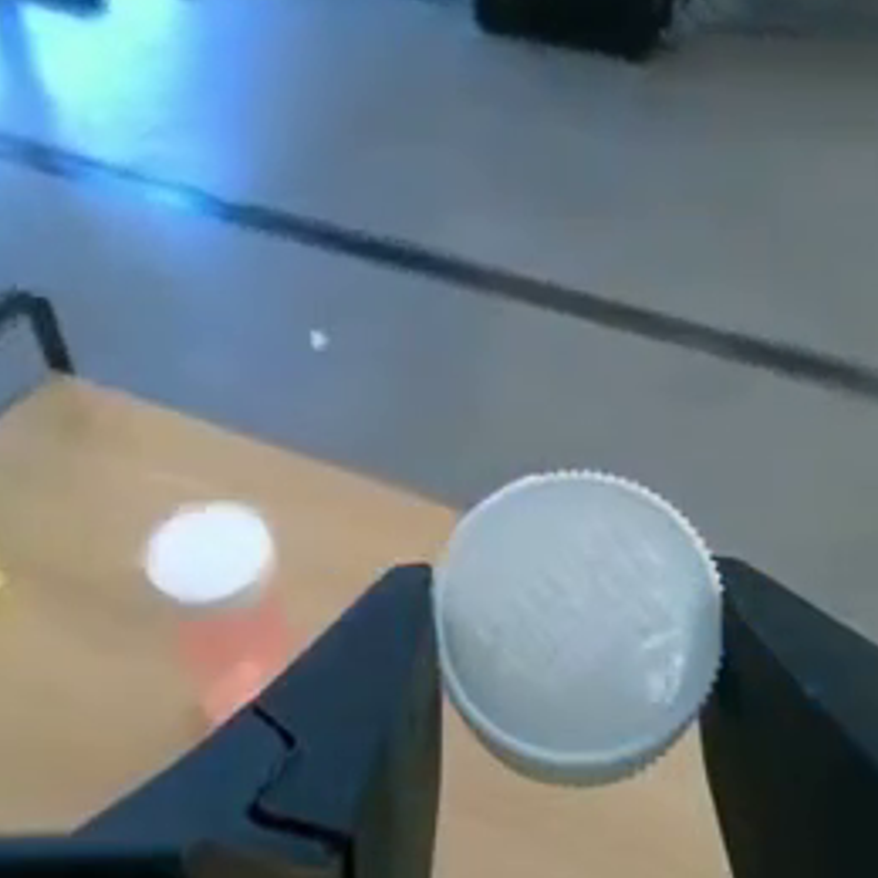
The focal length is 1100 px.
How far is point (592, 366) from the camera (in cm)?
187.6
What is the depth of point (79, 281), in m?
2.064
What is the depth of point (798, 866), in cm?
7.7
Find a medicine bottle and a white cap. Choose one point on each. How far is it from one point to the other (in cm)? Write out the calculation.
Medicine bottle: pixel (579, 626), depth ≈ 9.6 cm
White cap: pixel (579, 697), depth ≈ 9.4 cm
Gap in the image plane ≈ 0.6 cm
Depth gap = 9.6 − 9.4 = 0.2 cm
Straight-line distance = √(gap in the image plane² + depth gap²) = √(0.6² + 0.2²) = 0.6 cm
